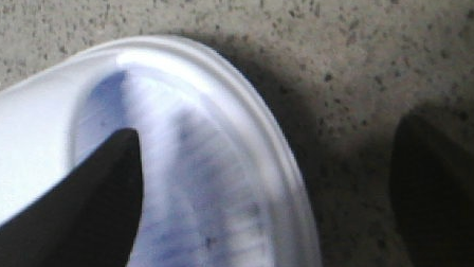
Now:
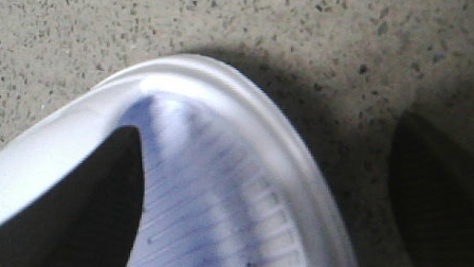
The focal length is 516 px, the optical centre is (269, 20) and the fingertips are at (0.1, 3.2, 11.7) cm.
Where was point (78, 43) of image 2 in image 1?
[44, 24]
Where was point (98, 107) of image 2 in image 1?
[73, 76]
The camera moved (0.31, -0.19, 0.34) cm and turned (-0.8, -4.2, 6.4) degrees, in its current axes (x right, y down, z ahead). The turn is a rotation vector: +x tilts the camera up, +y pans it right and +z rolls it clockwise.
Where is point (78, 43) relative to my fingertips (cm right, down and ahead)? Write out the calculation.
Same point in image 1: (44, 24)
Lens distortion: small
Without the rotation = (44, 24) rotated by (0.8, 4.2, -6.4) degrees = (89, 39)
Disparity in x = 89 - 78 = 11 px
Pixels from centre = 89 - 269 = -180 px
Depth = (focal length * move right - pixels from centre * move ahead) / disparity = (516 * 0.31 - (-180) * 0.34) / 11 = (159.96 - (-61.2)) / 11 = 221.16 / 11 = 20.1 cm
Right of the camera = (x - centre x) * depth / focal length = (78 - 269) * 20.1 / 516 = -7.4 cm
Down from the camera = (y - centre y) * depth / focal length = (43 - 20) * 20.1 / 516 = 0.9 cm
Offset = (right, down, depth) - fingertips = (-7.4, 0.9, 20.1) - (0.1, 3.2, 11.7) = (-7.5, -2.3, 8.4) cm
Between the fingers? no
